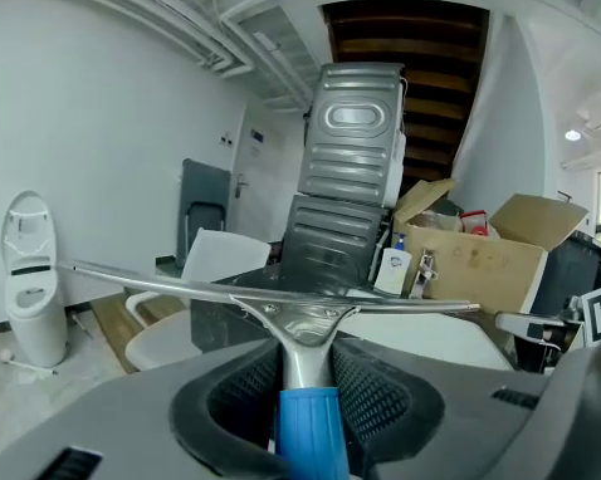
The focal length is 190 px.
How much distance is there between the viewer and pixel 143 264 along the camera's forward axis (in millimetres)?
1585

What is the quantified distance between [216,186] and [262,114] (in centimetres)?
154.7

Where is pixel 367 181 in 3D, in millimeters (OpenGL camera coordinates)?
(346, 305, -930)

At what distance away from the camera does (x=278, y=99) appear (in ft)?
8.48

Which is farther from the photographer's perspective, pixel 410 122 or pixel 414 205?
pixel 410 122

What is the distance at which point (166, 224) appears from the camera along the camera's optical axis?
1.76 m

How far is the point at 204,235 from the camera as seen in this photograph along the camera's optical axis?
99.3 centimetres

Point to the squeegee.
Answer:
[286, 307]

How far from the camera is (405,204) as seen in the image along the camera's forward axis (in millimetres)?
978

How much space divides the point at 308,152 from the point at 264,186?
2.31m

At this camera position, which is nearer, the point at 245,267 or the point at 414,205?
the point at 414,205

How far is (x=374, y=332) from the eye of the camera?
360mm

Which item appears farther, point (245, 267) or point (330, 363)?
point (245, 267)

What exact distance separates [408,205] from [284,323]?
0.97 m

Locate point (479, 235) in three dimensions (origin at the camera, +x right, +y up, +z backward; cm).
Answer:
(61.4, 2.1, -50.5)

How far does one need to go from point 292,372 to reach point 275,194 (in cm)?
363.6

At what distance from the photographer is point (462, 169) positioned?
1.81m

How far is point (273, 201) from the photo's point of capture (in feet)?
11.59
